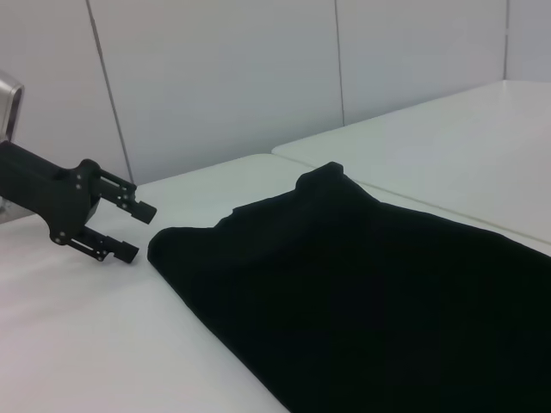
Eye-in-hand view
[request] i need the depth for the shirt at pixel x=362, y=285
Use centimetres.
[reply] Approx. 42.5 centimetres
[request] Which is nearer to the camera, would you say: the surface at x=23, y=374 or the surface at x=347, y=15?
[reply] The surface at x=23, y=374
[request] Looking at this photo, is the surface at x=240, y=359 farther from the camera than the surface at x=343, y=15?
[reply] No
